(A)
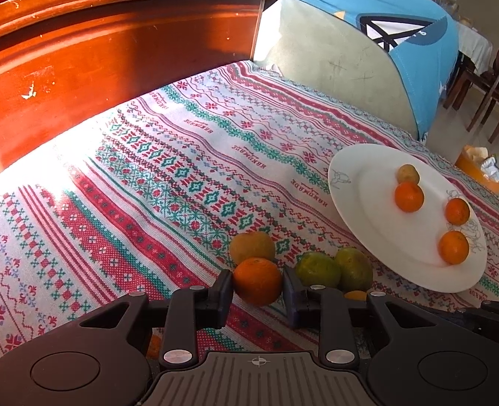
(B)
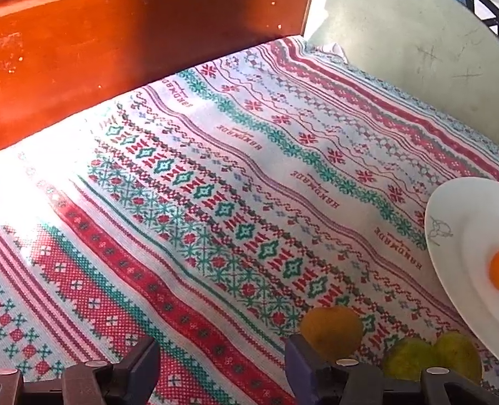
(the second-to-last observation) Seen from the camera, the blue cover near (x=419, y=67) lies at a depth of 30.6 cm.
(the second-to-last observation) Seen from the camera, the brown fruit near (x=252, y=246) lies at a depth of 17.5 cm.
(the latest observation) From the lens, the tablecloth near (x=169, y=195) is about 24.7 cm away.
